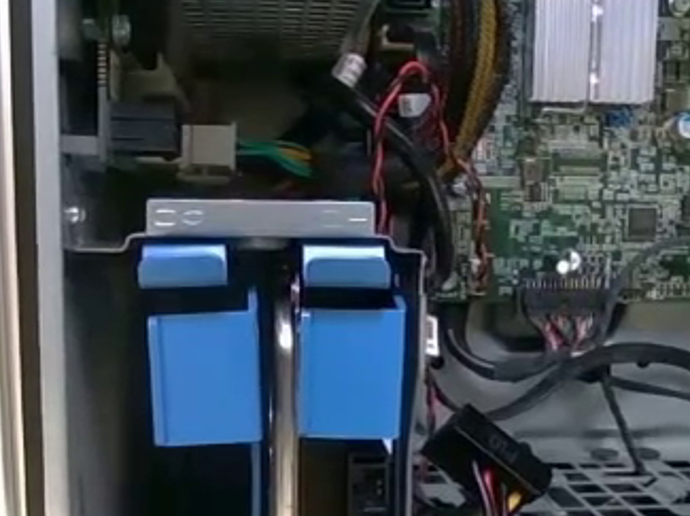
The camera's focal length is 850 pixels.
the spot at pixel 243,338 range from camera = 17 cm
distance the spot at pixel 243,338 to the spot at pixel 47,151 = 5 cm
lens-to-spot at pixel 270,147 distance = 23 cm
the spot at pixel 493,81 distance from the spot at pixel 455,396 = 13 cm
